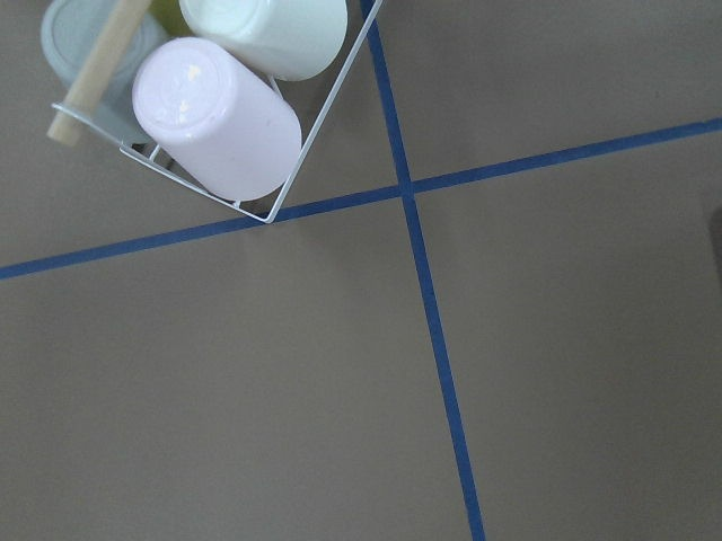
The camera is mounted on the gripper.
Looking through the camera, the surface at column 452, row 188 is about 41.2 cm away.
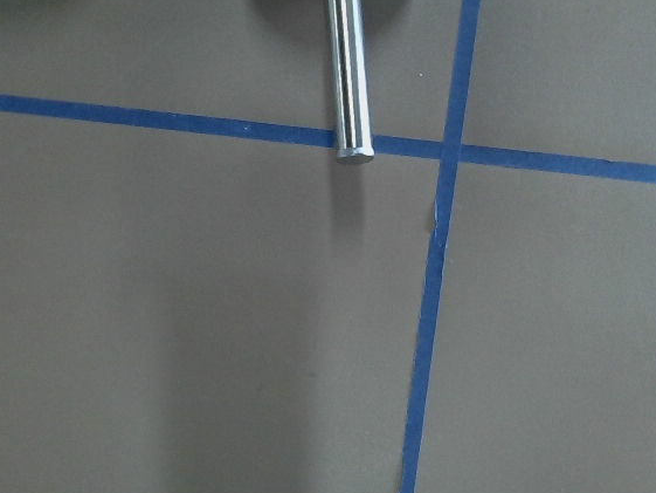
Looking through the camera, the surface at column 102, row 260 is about 32.2 cm away.
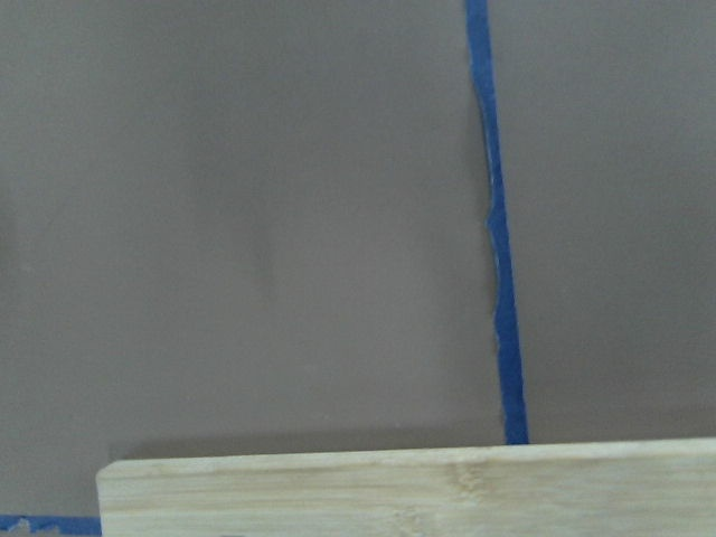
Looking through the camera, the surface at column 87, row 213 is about 27.9 cm away.
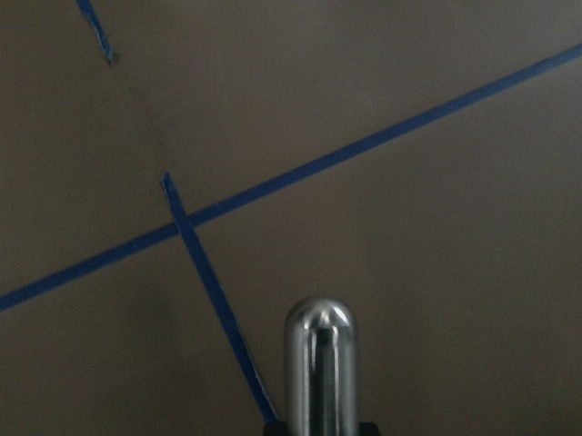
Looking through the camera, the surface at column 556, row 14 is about 35.0 cm away.
